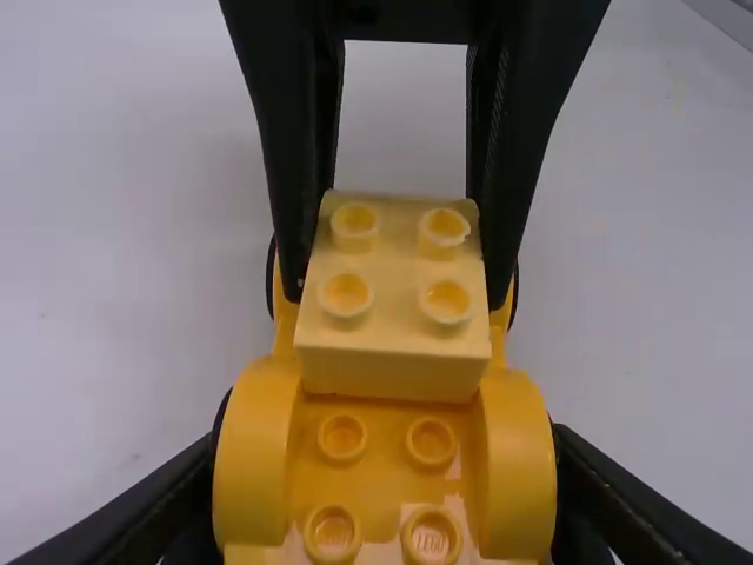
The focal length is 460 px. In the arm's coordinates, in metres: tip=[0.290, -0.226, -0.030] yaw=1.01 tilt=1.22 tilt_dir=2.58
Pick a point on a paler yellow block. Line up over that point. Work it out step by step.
Paler yellow block: pixel (395, 308)
Going straight down, the gripper lands at: (388, 453)
Gap right in the picture ≈ 0.002 m
Gap up in the picture ≈ 0.012 m
Picture right, in the arm's axes = (cos(yaw), sin(yaw)) = (cos(1.01), sin(1.01)) = (0.532, 0.847)
Picture up, in the arm's axes = (-sin(yaw), cos(yaw)) = (-0.847, 0.532)
Move = gap right × picture right + gap up × picture up = 0.002 × (0.532, 0.847) + 0.012 × (-0.847, 0.532) = (-0.009, 0.008) m
New position = tip + move = (0.290, -0.226) + (-0.009, 0.008) = (0.281, -0.218) m
Distance to move = √((-0.009)² + 0.008²) = 0.012 m
Lined up already (within 0.02 m)? 0.012 < 0.02, so yes
